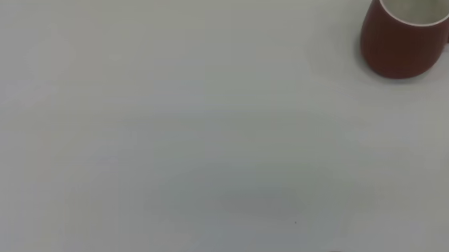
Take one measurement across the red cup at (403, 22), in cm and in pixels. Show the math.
Actual size ≈ 8.9 cm
Edges: (372, 2), (443, 47)
Size in pixels = sqrt((443 - 372)^2 + (47 - 2)^2) = 84 px
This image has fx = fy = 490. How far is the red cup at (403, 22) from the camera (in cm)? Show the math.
Depth = focal length * actual size / size in pixels = 490 * 8.9 / 84 = 51.9 cm
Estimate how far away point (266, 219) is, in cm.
48.7
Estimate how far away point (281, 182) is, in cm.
50.5
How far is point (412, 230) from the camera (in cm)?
48.2
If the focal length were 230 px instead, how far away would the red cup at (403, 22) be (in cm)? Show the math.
Depth = focal length * actual size / size in pixels = 230 * 8.9 / 84 = 24.4 cm
